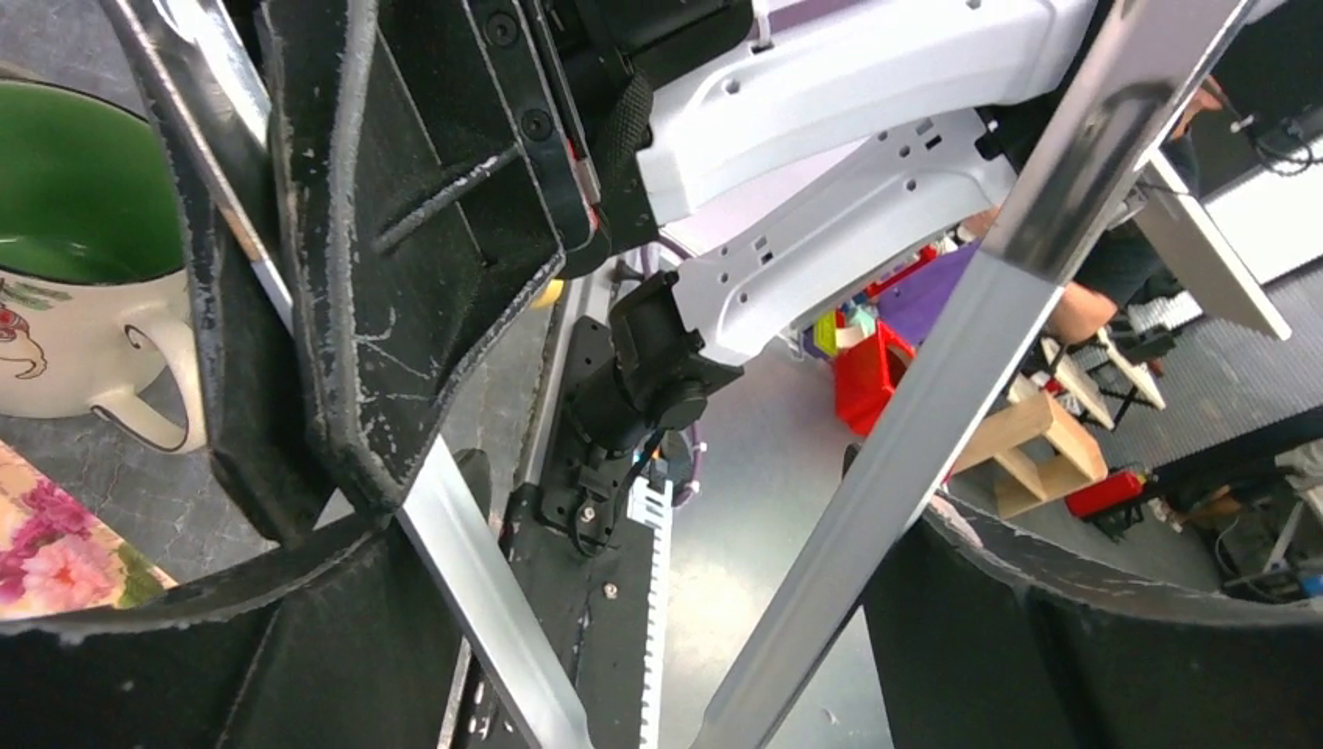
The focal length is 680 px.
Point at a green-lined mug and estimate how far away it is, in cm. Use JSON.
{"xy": [75, 308], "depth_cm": 25.3}
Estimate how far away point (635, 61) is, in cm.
22.6
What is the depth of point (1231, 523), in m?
3.563
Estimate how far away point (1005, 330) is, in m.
0.086
